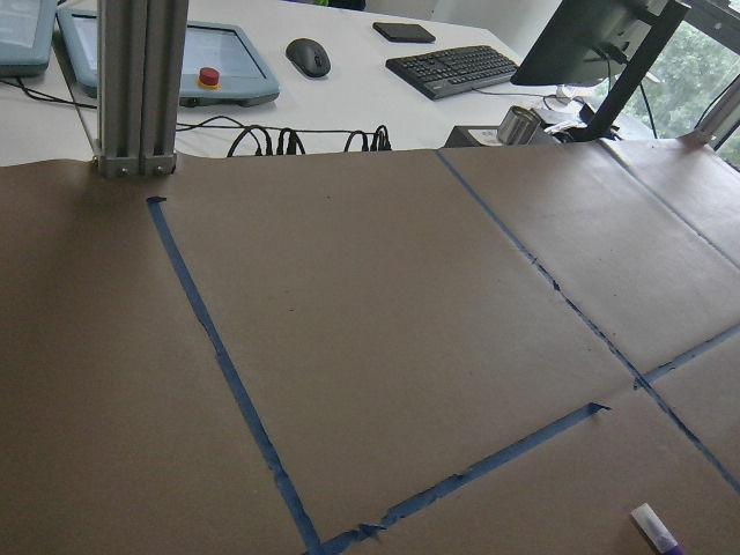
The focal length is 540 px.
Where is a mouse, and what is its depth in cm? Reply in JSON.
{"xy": [309, 57], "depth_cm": 100.4}
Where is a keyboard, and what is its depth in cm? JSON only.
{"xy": [441, 74], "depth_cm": 118.4}
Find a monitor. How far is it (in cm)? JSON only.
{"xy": [592, 41], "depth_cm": 99.0}
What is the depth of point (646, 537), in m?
0.43
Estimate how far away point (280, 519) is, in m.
0.35
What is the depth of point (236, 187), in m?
0.56
